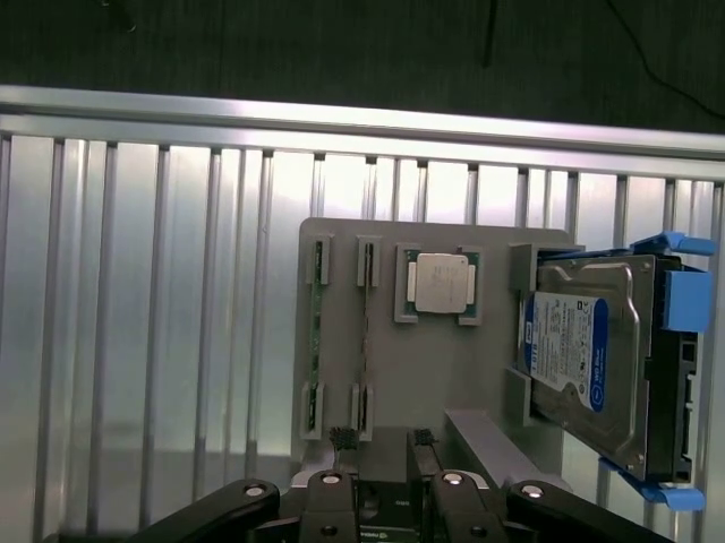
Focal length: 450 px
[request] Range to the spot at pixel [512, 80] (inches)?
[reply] 48.1 inches
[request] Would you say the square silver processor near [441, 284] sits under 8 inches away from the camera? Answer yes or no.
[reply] no
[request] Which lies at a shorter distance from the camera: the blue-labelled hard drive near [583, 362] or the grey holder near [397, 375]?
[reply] the blue-labelled hard drive
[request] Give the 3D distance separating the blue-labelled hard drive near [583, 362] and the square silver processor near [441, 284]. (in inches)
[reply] 4.4 inches
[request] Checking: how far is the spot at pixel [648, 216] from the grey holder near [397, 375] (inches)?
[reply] 9.4 inches
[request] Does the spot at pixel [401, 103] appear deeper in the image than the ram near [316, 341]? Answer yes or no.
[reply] yes
